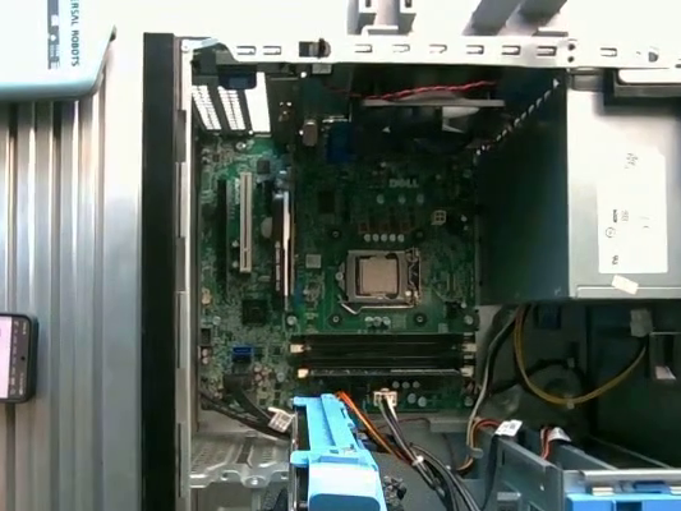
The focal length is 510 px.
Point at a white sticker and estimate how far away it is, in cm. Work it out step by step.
Pixel: (631, 192)
Endpoints: (630, 146), (633, 272)
Apparent span = √((633 - 630)² + (272 - 146)²) = 126 px
Physical span ≈ 7.9 cm
Depth = focal length × physical span / apparent span = 510 × 7.9 / 126 = 32.0 cm
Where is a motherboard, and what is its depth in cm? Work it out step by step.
Pixel: (336, 271)
Endpoints: (201, 271), (475, 268)
Apparent span = √((475 - 201)² + (271 - 268)²) = 274 px
Physical span ≈ 24.3 cm
Depth = focal length × physical span / apparent span = 510 × 24.3 / 274 = 45.2 cm
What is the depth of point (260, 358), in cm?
44.4
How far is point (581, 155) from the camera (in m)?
0.31
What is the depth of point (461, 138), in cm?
37.5
